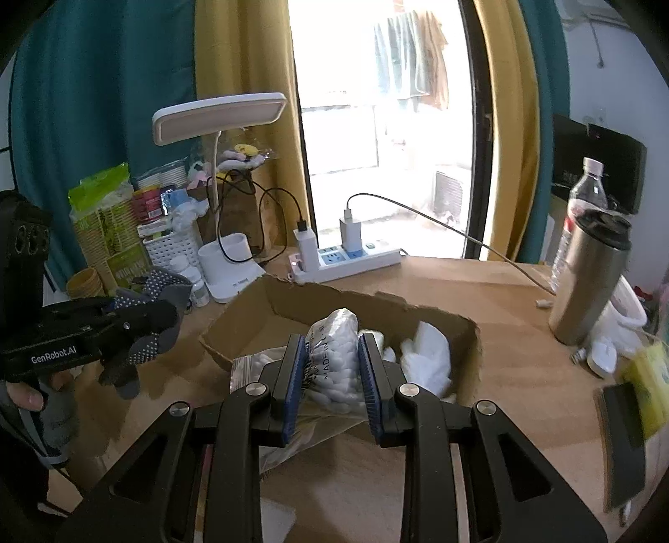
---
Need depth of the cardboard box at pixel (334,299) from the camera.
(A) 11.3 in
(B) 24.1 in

A

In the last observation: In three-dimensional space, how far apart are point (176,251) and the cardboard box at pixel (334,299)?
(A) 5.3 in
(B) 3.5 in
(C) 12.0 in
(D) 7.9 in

C

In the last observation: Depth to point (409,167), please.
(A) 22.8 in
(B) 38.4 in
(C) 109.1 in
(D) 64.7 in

D

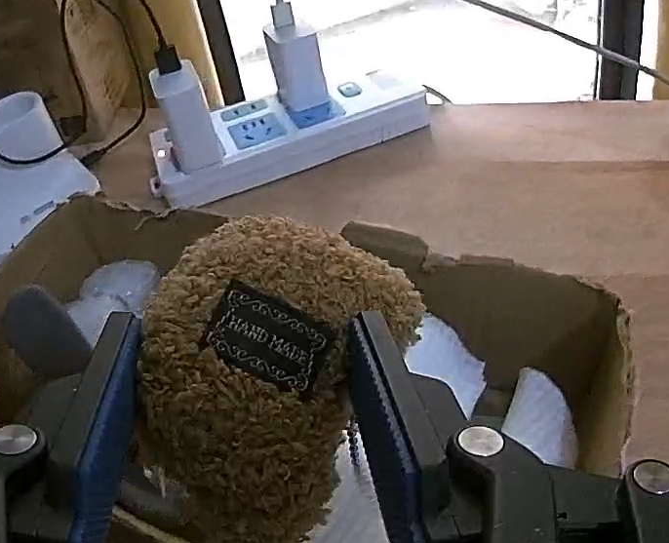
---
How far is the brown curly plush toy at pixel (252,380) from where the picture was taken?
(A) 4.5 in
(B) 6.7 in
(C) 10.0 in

A

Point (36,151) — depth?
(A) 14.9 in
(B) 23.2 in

A

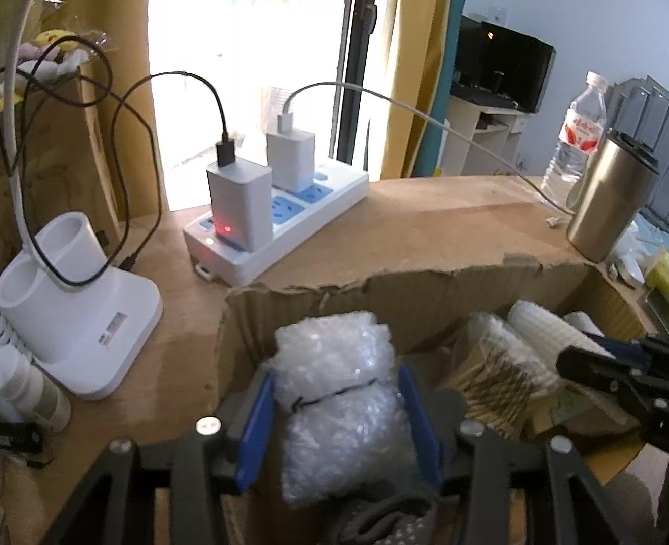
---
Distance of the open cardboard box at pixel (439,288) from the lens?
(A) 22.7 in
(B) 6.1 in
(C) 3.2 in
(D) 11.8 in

B

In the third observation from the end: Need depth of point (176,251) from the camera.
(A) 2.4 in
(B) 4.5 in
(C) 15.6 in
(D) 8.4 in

C

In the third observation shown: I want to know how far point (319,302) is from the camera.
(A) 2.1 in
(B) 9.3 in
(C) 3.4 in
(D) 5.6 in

D

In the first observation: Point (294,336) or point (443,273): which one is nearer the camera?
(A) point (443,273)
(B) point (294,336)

B

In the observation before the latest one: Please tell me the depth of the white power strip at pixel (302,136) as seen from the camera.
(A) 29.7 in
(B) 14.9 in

B

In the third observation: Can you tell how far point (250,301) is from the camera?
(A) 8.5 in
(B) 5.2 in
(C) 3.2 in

B

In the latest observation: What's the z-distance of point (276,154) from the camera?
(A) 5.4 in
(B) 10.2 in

B

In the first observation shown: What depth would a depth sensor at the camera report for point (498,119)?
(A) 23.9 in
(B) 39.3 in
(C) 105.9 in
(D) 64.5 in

A

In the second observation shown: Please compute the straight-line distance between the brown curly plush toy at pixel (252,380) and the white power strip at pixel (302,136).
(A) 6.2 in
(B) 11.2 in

B

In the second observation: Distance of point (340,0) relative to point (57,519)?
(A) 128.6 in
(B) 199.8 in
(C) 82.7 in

C

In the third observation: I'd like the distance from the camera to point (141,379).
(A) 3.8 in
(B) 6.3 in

B

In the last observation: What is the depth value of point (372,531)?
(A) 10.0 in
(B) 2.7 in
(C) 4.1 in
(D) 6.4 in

B

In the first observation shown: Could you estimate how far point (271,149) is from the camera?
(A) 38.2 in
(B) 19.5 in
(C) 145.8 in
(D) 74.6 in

B

